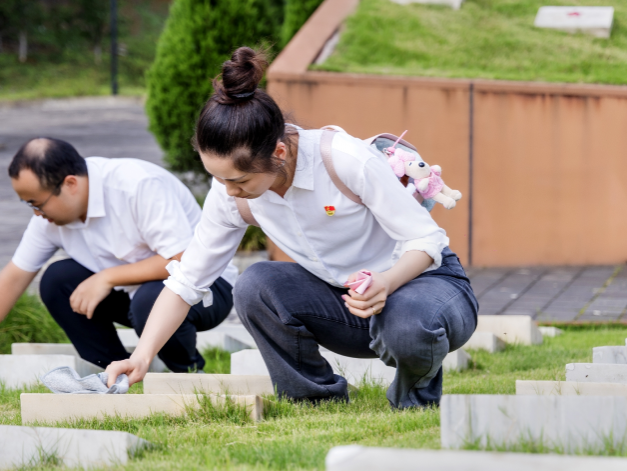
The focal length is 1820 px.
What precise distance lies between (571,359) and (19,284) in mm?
2570

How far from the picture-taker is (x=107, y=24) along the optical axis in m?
61.8

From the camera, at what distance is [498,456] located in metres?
3.42

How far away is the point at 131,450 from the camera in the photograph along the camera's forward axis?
471cm

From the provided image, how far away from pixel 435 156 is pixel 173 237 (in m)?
7.76

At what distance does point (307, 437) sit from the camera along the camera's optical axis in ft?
16.9

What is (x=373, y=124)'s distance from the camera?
15.7 m

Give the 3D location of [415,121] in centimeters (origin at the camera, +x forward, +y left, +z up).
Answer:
(1563, -88, 98)

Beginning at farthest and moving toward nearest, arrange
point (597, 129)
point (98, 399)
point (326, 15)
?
point (326, 15) > point (597, 129) > point (98, 399)

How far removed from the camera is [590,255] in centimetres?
1527

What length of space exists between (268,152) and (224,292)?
3.08 m

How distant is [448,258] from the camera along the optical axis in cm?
647

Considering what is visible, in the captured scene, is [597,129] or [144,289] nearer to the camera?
[144,289]

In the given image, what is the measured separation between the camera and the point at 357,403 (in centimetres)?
644

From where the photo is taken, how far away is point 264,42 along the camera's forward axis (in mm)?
6493

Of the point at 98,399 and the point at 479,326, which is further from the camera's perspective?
the point at 479,326

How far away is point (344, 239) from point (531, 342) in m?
3.52

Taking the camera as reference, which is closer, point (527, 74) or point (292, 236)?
point (292, 236)

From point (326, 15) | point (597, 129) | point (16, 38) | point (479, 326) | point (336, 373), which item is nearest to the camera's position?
point (336, 373)

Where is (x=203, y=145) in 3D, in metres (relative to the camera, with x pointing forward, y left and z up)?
(5.57, 0.34, 0.28)

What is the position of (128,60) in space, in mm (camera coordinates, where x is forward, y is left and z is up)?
(57073, 5824, 5495)

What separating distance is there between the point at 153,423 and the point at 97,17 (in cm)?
5623

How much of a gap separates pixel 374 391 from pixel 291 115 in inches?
48.6
